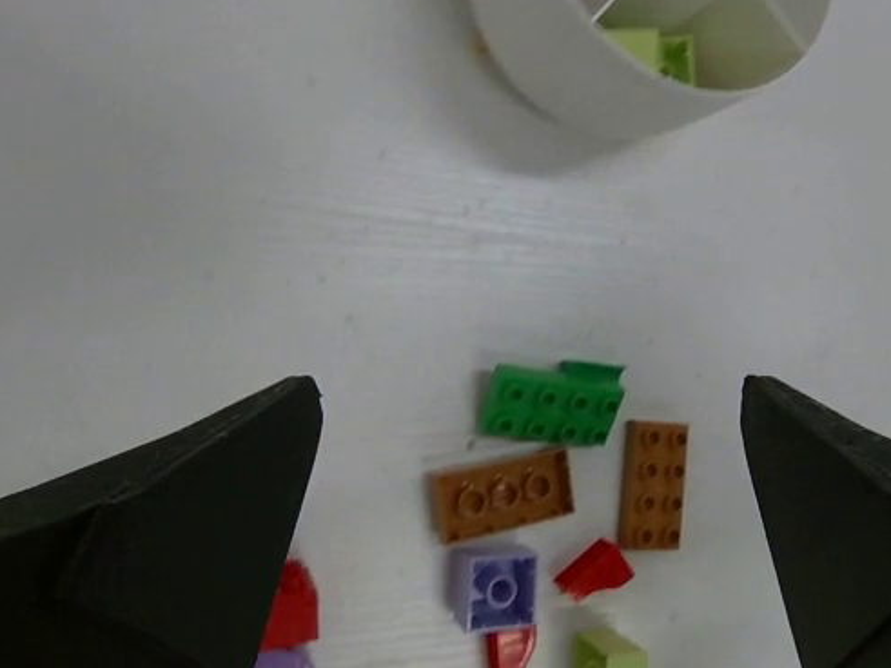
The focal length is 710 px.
Q: Is a right pan the correct fix for the green brick seen at (610, 667) being off-centre?
Options: no | yes
A: yes
Q: A puck slides from the red lego seen at (597, 569) horizontally toward the right border of the image. Will it go over the image's central vertical line?
Options: no | yes
A: no
